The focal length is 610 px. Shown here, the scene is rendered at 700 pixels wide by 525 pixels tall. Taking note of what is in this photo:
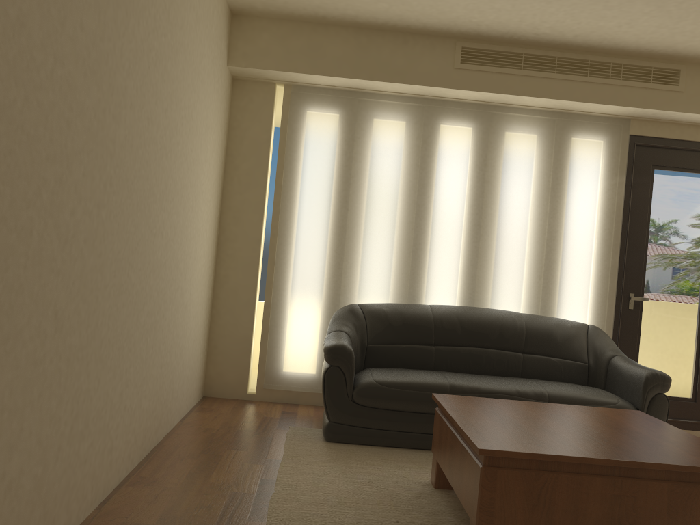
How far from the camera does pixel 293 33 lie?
4668 millimetres

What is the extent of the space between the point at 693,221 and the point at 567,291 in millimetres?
1270

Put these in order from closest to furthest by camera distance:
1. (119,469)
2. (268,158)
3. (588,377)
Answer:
1. (119,469)
2. (588,377)
3. (268,158)

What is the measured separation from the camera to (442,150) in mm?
4988

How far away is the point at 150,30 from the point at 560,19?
9.40ft

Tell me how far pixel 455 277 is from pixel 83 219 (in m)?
3.33

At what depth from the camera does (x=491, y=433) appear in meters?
2.62

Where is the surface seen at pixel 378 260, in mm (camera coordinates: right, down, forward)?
(232, -14, 4960)

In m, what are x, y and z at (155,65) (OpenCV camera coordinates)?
(-0.93, -0.94, 2.90)

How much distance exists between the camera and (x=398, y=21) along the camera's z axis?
451 cm

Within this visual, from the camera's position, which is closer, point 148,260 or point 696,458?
point 696,458

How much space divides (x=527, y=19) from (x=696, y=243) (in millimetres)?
2452

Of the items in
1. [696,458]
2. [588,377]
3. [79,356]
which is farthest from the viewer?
[588,377]

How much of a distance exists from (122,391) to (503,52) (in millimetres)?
3720

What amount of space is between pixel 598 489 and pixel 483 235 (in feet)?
9.31

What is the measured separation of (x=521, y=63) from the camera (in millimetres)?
4950

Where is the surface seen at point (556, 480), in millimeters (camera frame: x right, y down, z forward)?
(811, 854, 2378)

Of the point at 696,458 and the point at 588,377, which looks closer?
the point at 696,458

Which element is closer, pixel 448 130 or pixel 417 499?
pixel 417 499

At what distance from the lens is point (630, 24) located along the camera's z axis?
4.20 meters

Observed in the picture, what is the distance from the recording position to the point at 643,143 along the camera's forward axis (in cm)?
507

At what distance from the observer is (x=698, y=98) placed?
4785 mm

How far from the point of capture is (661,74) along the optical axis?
16.2 feet
